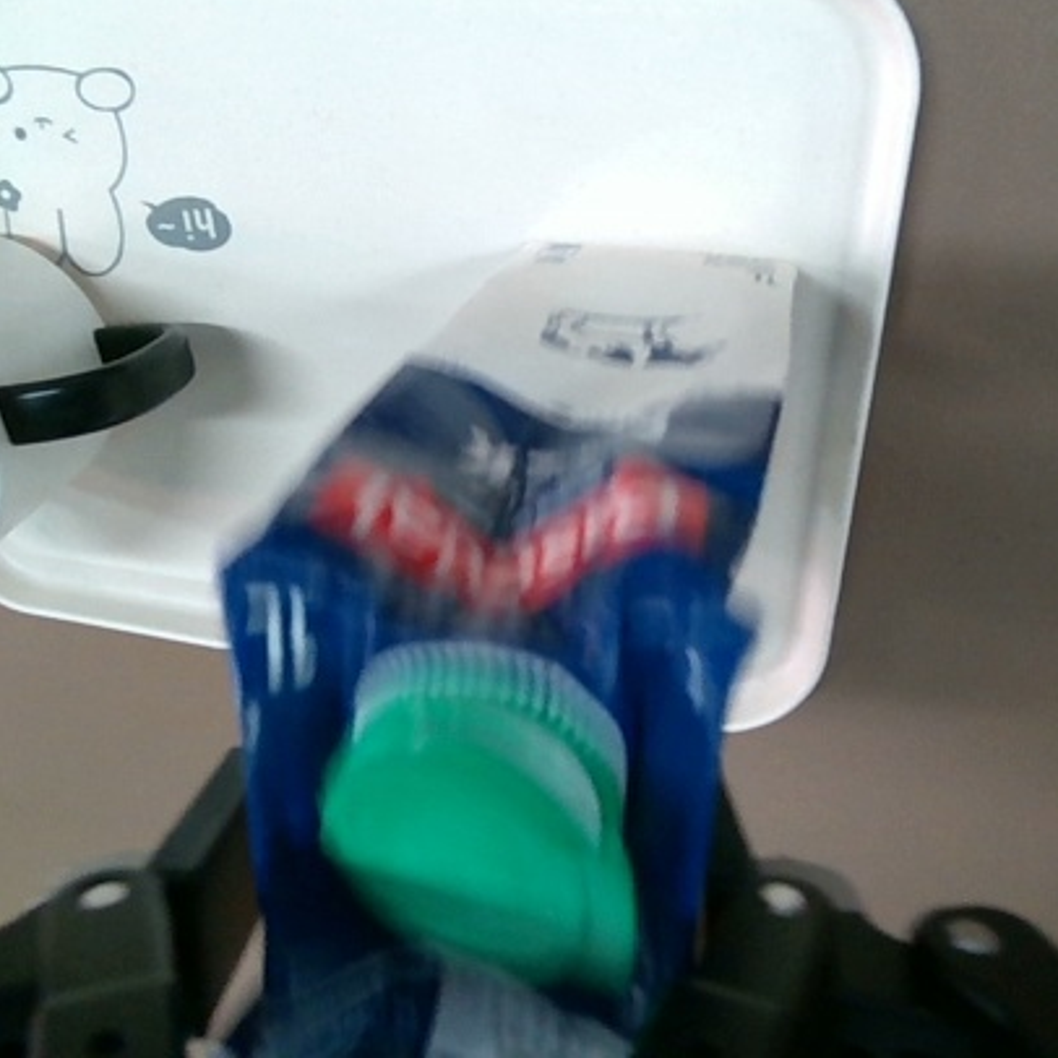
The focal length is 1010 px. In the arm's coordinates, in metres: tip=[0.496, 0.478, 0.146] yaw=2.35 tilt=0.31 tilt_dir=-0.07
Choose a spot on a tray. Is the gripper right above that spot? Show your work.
Tray: pixel (287, 144)
Spot straight below the gripper: (622, 481)
Gap right in the picture ≈ -0.096 m
Gap up in the picture ≈ 0.098 m
Picture right, in the arm's axes = (cos(yaw), sin(yaw)) = (cos(2.35), sin(2.35)) = (-0.703, 0.711)
Picture up, in the arm's axes = (-sin(yaw), cos(yaw)) = (-0.711, -0.703)
Move = gap right × picture right + gap up × picture up = -0.096 × (-0.703, 0.711) + 0.098 × (-0.711, -0.703) = (-0.002, -0.137) m
New position = tip + move = (0.496, 0.478) + (-0.002, -0.137) = (0.494, 0.341) m
Distance to move = √((-0.002)² + (-0.137)²) = 0.137 m
Lined up (within 0.02 m)? 0.137 ≥ 0.02, so no
